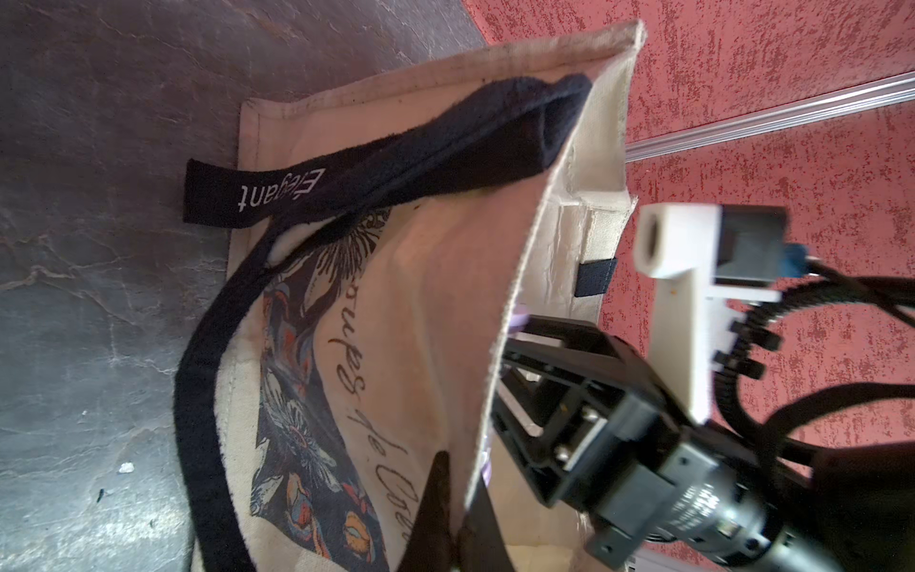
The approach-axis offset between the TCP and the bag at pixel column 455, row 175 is 4.1 cm.
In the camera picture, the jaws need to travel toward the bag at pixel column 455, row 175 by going up.
